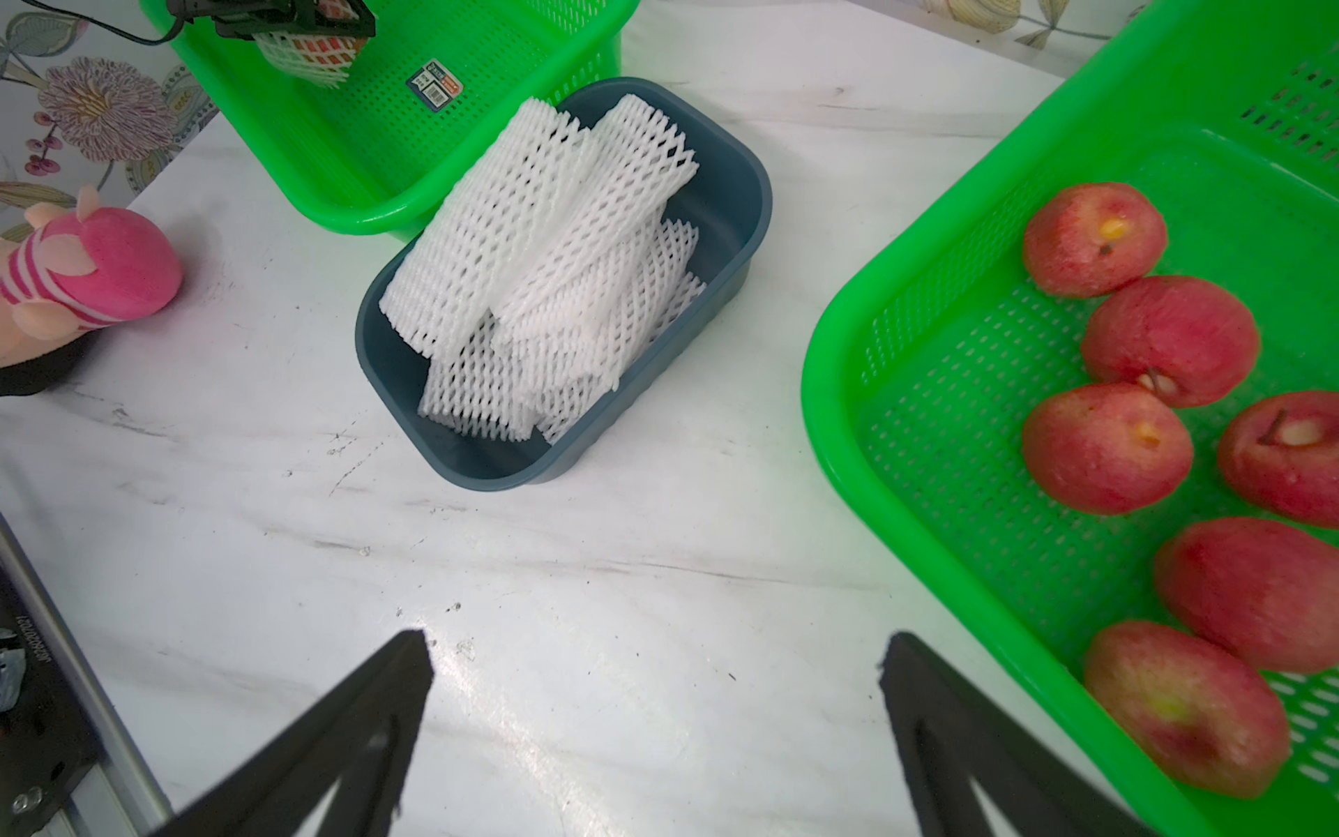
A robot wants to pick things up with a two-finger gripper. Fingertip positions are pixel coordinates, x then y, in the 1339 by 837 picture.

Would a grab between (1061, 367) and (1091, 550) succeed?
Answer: Yes

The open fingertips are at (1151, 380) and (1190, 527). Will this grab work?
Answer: No

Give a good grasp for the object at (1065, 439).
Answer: [[1046, 377], [1132, 536]]

